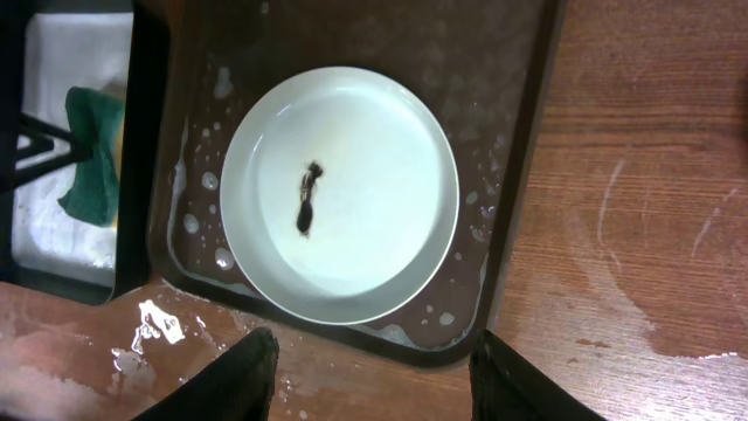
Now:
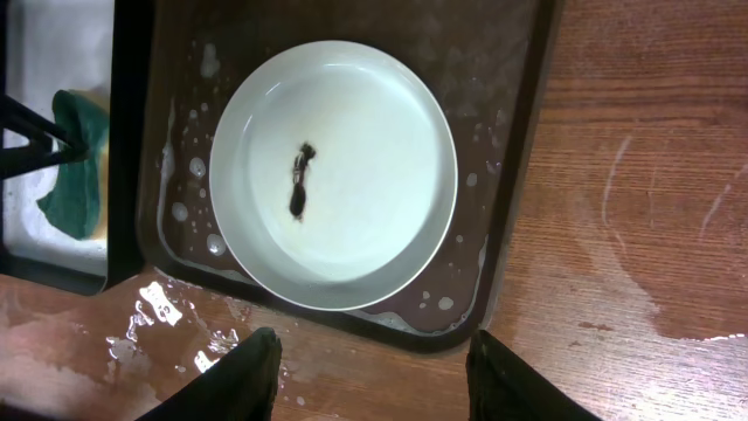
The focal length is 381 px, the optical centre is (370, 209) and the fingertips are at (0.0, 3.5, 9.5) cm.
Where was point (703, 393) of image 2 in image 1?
[698, 411]
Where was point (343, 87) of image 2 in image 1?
[350, 110]
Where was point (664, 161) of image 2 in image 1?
[656, 185]
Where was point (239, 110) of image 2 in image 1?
[250, 129]
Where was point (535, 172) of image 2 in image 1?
[533, 193]
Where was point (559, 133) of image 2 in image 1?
[556, 157]
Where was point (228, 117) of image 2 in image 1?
[240, 136]
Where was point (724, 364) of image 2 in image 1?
[718, 382]
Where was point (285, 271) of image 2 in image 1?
[291, 286]
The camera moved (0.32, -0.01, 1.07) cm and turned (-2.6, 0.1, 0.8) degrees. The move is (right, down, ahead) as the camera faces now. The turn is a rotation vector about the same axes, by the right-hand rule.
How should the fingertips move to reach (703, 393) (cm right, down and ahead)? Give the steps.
Same point in image 1: (698, 411)
Lens distortion: small, but there's too little parallax to triangulate reliably
Depth by eye ≈ 22.6 cm
Right of the camera ≈ 20.0 cm
Down from the camera ≈ 11.1 cm
From the fingertips = (right, down, depth) − fingertips = (20.0, 11.1, 22.6) − (0.0, 3.5, 9.5) = (20.0, 7.6, 13.1) cm
Would the fingertips close on that exact spot? no
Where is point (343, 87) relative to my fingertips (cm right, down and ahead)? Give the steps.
Same point in image 1: (350, 110)
Lens distortion: small
Corrected for the turn = (350, 110) rotated by (2.6, -0.1, -0.8) degrees = (348, 92)
Disparity in x = 348 − 343 = 5 px, too small to triangulate
Depth by eye ≈ 27.4 cm
Right of the camera = (x − centre x) × depth ÷ focal length = (343 − 370) × 27.4 ÷ 381 = -1.9 cm
Down from the camera = (y − centre y) × depth ÷ focal length = (87 − 209) × 27.4 ÷ 381 = -8.8 cm
From the fingertips = (right, down, depth) − fingertips = (-1.9, -8.8, 27.4) − (0.0, 3.5, 9.5) = (-1.9, -12.3, 17.9) cm
Would the fingertips close on that exact spot? no
